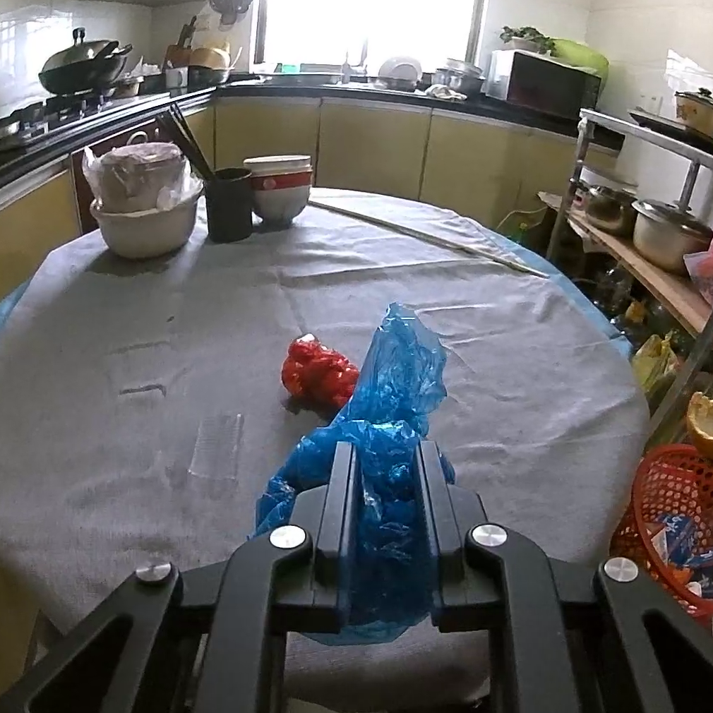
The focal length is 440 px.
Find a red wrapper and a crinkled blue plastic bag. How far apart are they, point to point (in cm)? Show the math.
Red wrapper: at (315, 372), depth ≈ 37.2 cm
Crinkled blue plastic bag: at (386, 608), depth ≈ 10.2 cm
Gap in the image plane ≈ 7.3 cm
Depth gap = 37.2 - 10.2 = 27.0 cm
Total distance = √(gap in the image plane² + depth gap²) = √(7.3² + 27.0²) = 28.0 cm
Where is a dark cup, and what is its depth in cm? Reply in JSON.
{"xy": [229, 194], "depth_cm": 60.6}
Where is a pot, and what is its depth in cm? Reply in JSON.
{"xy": [664, 235], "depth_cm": 81.3}
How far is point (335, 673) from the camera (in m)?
0.206
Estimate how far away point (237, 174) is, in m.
0.636
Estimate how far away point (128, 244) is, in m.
0.545
